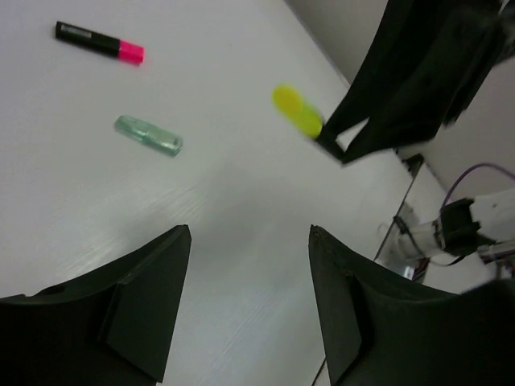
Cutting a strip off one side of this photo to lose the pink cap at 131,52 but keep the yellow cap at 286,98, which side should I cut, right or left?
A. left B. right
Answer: A
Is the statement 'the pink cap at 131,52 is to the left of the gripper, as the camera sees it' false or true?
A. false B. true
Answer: B
